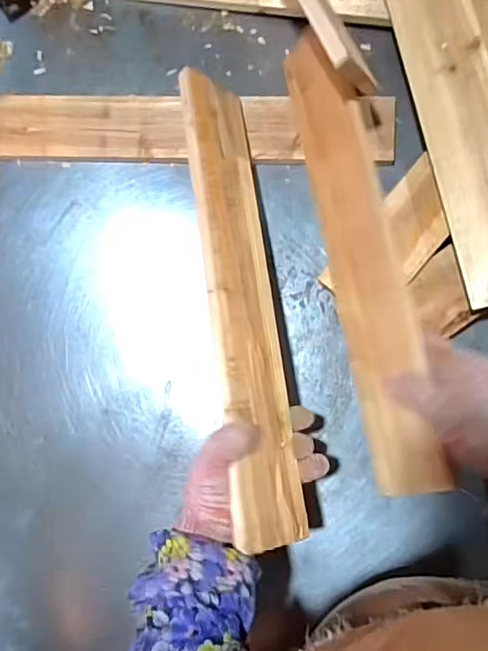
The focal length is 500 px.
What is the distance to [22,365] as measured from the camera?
1.970ft

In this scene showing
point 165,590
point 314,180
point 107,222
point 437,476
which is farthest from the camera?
point 107,222

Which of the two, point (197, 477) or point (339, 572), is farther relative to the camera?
point (339, 572)

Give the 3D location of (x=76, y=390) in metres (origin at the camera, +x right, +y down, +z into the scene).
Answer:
(-0.198, 0.077, 0.593)

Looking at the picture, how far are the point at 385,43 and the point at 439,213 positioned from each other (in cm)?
22.8

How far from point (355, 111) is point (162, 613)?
0.489m

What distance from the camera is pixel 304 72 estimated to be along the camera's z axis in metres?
0.561

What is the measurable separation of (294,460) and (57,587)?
12.79 inches

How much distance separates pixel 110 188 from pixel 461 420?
465mm

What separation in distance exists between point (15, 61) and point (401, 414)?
2.039ft

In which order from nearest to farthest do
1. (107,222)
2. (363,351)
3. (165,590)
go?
1. (165,590)
2. (363,351)
3. (107,222)

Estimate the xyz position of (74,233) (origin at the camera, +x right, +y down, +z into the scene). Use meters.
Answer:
(-0.206, -0.111, 0.610)

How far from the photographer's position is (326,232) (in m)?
0.525

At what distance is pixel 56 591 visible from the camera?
56.9 cm

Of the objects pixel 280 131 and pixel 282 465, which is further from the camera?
pixel 280 131

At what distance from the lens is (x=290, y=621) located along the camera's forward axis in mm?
540

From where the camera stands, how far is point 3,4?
0.625 metres

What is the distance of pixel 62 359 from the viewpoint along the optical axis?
597 mm

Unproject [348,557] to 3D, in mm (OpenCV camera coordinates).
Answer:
(114, 254, 549)

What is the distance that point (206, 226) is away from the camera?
48.2cm

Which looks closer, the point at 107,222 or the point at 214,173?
the point at 214,173

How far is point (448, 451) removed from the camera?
40.9cm

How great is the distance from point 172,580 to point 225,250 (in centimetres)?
29.0
